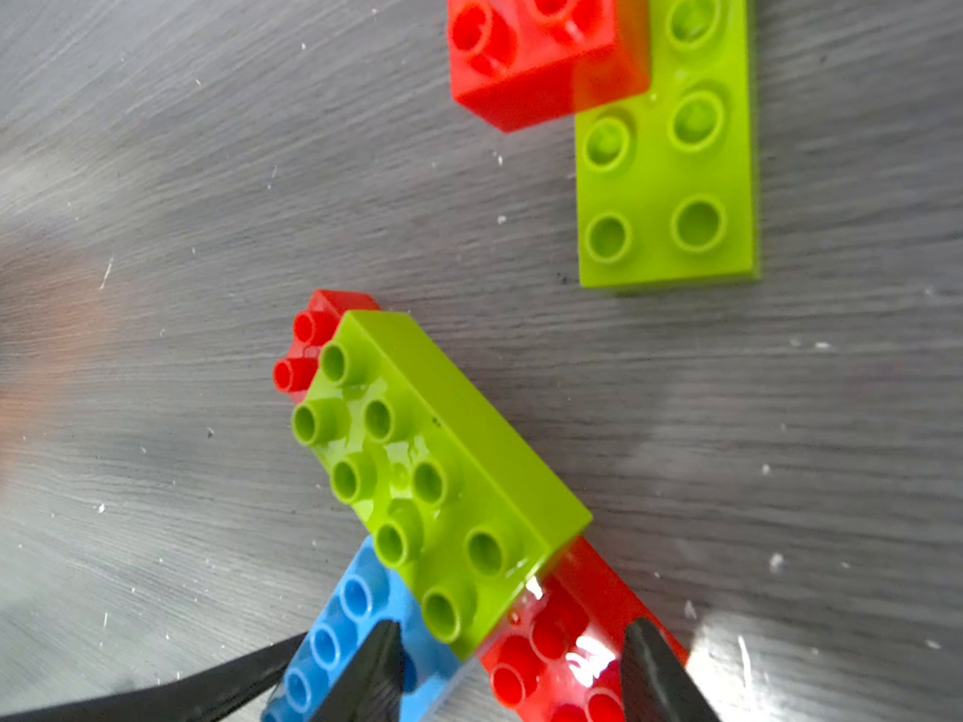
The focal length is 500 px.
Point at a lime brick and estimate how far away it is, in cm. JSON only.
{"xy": [466, 509], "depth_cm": 9.3}
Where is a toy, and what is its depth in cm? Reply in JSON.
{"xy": [664, 146], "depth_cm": 9.1}
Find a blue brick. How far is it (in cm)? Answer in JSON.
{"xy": [372, 596], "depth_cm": 10.2}
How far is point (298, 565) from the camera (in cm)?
18.4
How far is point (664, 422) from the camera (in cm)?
11.2
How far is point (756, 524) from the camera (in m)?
0.10
